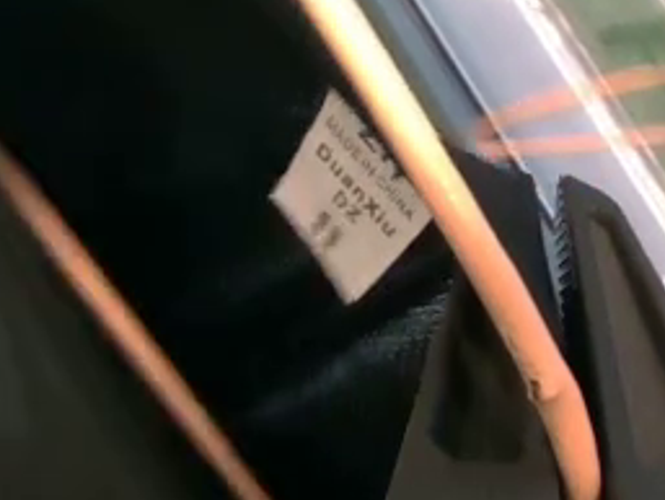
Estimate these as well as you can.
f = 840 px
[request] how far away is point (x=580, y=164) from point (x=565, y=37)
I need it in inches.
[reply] 9.2 in
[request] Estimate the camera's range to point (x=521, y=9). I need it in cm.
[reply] 151.1 cm
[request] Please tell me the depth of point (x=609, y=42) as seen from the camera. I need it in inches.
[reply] 55.0 in
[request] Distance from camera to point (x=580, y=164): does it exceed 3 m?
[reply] no
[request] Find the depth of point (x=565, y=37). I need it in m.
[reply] 1.460 m
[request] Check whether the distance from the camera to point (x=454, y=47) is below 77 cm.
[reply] no
